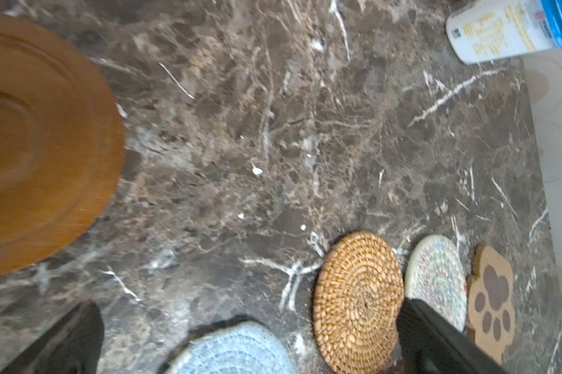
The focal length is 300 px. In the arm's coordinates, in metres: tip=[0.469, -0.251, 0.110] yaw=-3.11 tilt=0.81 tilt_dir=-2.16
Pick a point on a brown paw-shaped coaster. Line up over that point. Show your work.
Brown paw-shaped coaster: at (490, 285)
Where the gripper would land: (166, 264)
Error right in the picture ≈ 0.383 m
Error up in the picture ≈ -0.062 m
Picture right, in the arm's axes = (cos(yaw), sin(yaw)) = (cos(-3.11), sin(-3.11)) = (-1.000, -0.032)
Picture up, in the arm's axes = (-sin(yaw), cos(yaw)) = (0.032, -1.000)
Move = error right × picture right + error up × picture up = 0.383 × (-1.000, -0.032) + (-0.062) × (0.032, -1.000) = (-0.385, 0.050) m
Target = tip + move = (0.469, -0.251) + (-0.385, 0.050) = (0.084, -0.201) m
Length of the move = √((-0.385)² + 0.050²) = 0.388 m
Lined up to begin with (within 0.02 m)? 0.388 ≥ 0.02, so no
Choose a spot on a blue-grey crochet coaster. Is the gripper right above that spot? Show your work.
Blue-grey crochet coaster: at (231, 373)
Where the gripper would land: (166, 264)
Error right in the picture ≈ 0.040 m
Error up in the picture ≈ -0.063 m
Picture right, in the arm's axes = (cos(yaw), sin(yaw)) = (cos(-3.11), sin(-3.11)) = (-1.000, -0.032)
Picture up, in the arm's axes = (-sin(yaw), cos(yaw)) = (0.032, -1.000)
Move = error right × picture right + error up × picture up = 0.040 × (-1.000, -0.032) + (-0.063) × (0.032, -1.000) = (-0.042, 0.062) m
Target = tip + move = (0.469, -0.251) + (-0.042, 0.062) = (0.427, -0.189) m
Length of the move = √((-0.042)² + 0.062²) = 0.075 m
Lined up (within 0.02 m)? 0.075 ≥ 0.02, so no
